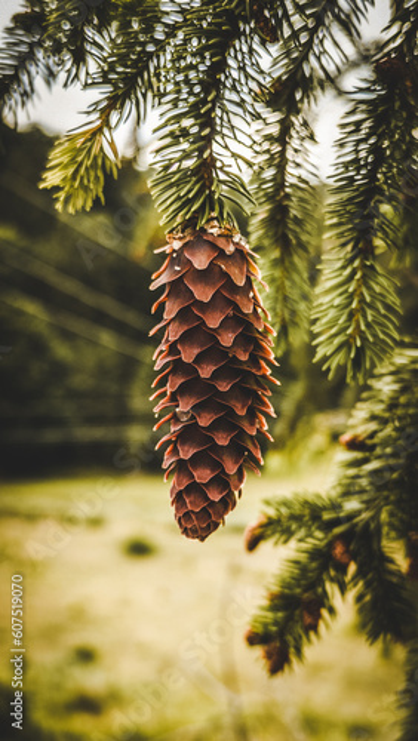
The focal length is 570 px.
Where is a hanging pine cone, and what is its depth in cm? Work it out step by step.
Location: (211, 374)
Edge pixels: (202, 540), (211, 223)
Size in the image = √((211 - 202)² + (540 - 223)²) = 317 px
Physical size ≈ 12.2 cm
Distance = focal length · physical size / size in the image = 570 · 12.2 / 317 = 21.9 cm
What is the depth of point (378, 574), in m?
0.28
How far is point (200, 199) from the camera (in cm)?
20.4
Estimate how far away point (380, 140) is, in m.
0.23
